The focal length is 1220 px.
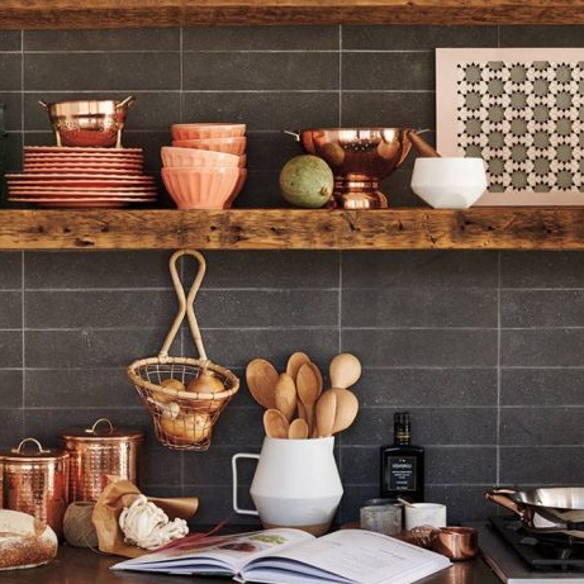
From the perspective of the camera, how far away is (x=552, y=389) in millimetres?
2982

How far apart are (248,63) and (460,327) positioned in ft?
2.68

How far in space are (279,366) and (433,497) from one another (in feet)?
1.61

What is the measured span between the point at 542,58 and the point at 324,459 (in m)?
1.09

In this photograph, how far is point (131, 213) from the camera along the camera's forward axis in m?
2.60

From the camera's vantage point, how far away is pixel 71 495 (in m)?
2.88

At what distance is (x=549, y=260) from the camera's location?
298 cm

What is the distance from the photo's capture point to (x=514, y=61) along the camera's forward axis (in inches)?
116

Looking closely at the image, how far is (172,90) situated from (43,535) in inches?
43.2

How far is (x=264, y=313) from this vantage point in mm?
2966

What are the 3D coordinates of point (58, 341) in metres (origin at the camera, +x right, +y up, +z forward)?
(-0.57, -0.12, 2.96)

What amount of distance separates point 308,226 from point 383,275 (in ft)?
1.38

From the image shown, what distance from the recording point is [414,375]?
2.97 metres

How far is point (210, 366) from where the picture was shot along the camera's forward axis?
2.90 meters

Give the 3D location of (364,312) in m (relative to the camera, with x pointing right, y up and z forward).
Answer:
(0.18, -0.05, 2.97)

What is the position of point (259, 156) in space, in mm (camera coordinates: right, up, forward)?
(-80, 327, 2950)

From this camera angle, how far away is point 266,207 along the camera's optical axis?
295 centimetres

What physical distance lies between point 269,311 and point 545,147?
77cm
